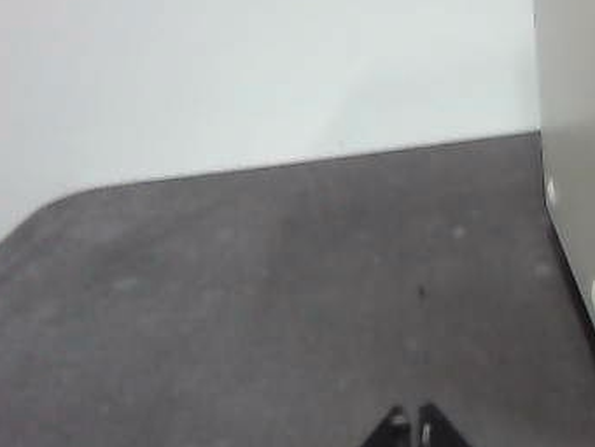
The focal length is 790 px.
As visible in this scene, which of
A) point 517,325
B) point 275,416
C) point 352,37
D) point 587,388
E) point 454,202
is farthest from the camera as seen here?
point 352,37

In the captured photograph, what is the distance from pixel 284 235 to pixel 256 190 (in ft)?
0.366

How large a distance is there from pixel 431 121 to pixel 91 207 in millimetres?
309

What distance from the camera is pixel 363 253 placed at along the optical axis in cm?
54.7

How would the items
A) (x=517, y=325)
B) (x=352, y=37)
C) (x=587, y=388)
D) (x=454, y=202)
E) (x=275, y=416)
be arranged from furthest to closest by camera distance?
(x=352, y=37) > (x=454, y=202) > (x=517, y=325) > (x=275, y=416) > (x=587, y=388)

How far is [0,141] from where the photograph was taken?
76.6 centimetres

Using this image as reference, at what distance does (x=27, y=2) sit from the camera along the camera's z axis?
2.335ft

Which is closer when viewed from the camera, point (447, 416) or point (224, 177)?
point (447, 416)

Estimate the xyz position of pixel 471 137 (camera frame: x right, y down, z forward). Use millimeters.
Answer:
(158, -79, 714)

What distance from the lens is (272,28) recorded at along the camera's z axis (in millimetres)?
695

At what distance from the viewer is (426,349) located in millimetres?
422

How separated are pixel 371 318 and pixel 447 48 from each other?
1.031ft

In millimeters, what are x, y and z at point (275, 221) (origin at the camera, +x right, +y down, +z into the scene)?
(-17, -1, 625)

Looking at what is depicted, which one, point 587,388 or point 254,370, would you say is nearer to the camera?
point 587,388

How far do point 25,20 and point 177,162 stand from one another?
168 millimetres

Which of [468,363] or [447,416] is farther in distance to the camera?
[468,363]

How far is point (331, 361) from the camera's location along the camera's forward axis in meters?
0.430

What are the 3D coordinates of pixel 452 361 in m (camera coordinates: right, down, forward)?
(0.080, 0.072, 0.406)

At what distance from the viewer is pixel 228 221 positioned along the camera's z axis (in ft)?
2.113

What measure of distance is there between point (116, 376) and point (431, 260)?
0.669 ft

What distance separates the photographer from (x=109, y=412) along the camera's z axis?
0.432 m

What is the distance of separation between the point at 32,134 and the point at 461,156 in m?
0.385

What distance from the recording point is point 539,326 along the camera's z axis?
42.0 centimetres
